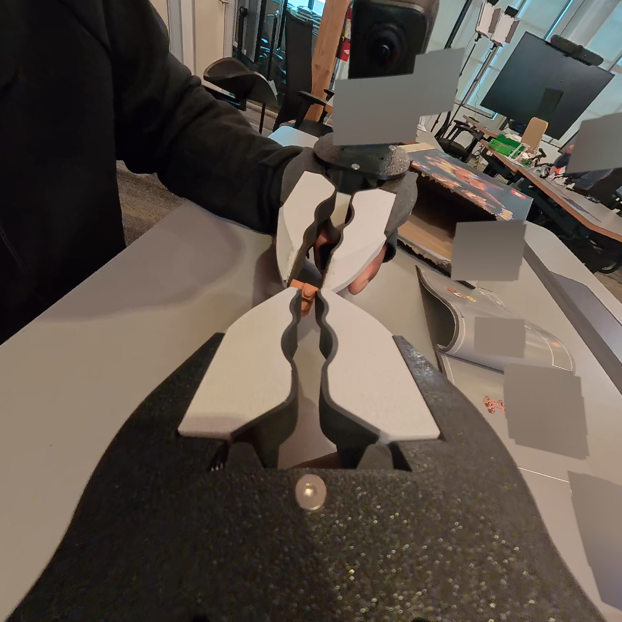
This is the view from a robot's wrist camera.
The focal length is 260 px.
Question: What depth would a depth sensor at the camera report for point [573, 566] in cm? A rough figure will do.
Answer: Roughly 17 centimeters from the viewpoint.

Question: which is nearer, point [379, 311] or point [209, 309]
Answer: It looks like point [209, 309] is nearer.

Question: What's the distance to point [65, 150] from the camera position in cm? A rough figure will do.
Answer: Approximately 20 centimeters.

Question: How far into the scene is point [299, 296], counting from the camera in cm? A rough figure will do.
Answer: 12 centimeters from the camera.

Question: What's the camera's distance to point [498, 14] in cm? A rough figure will do.
Answer: Point [498, 14] sits about 315 centimeters away.

Question: Camera-to-point [550, 579] range in cm? A rough figure will do.
Answer: Roughly 4 centimeters from the viewpoint.

Question: Could you work out the distance between point [498, 14] and point [379, 311] in cm? A rough figure will do.
Answer: Close to 505 centimeters.

Question: Please determine how far apart point [573, 566] and point [299, 296] are. Use cm. A rough figure will do.
Answer: roughly 25 centimeters

